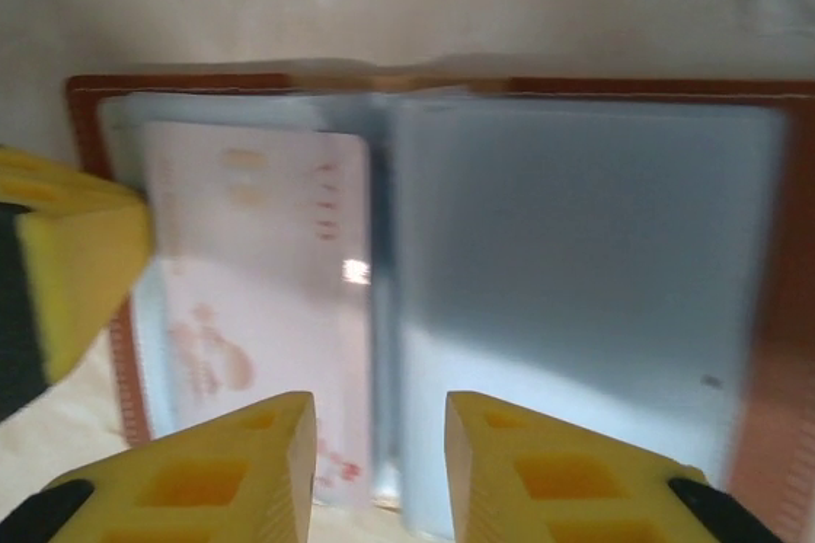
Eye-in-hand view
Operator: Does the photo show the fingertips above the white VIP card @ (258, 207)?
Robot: No.
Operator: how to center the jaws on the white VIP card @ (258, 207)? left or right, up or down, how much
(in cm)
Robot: Left by 2.5 centimetres and up by 2.1 centimetres.
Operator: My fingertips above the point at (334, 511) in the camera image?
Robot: Yes.
